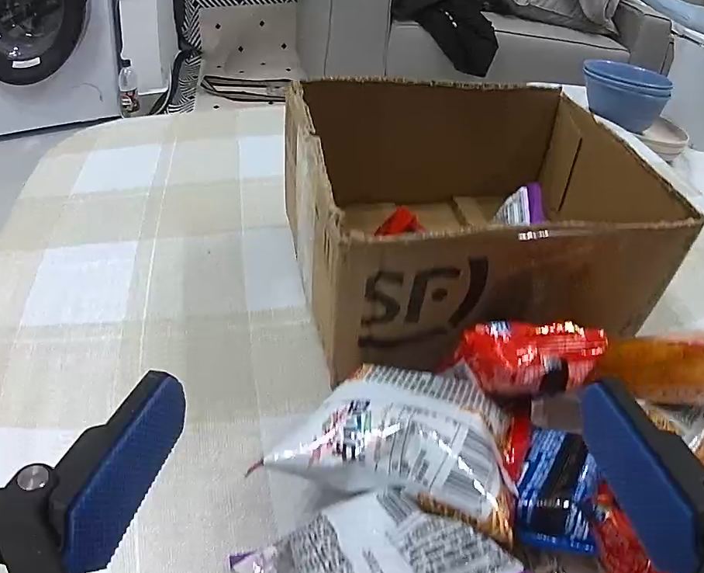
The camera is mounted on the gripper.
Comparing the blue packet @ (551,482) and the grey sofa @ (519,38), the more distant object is the grey sofa.
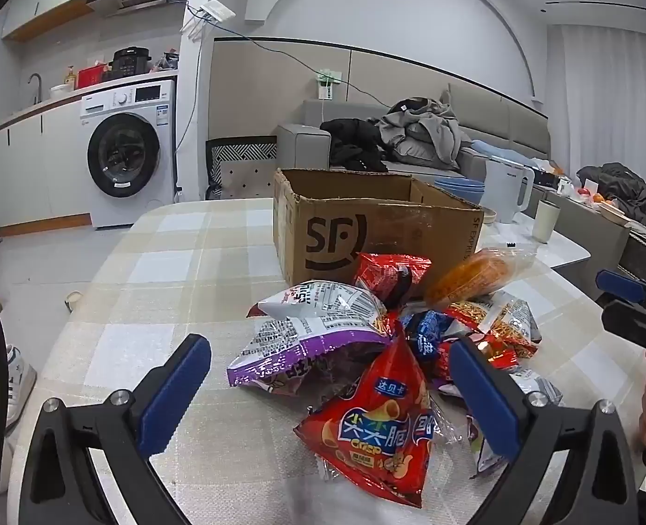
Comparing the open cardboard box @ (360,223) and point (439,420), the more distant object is the open cardboard box @ (360,223).
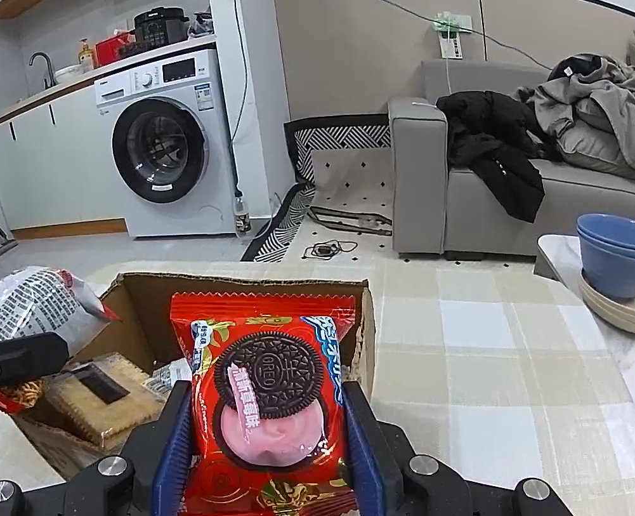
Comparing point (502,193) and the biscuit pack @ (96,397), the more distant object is point (502,193).
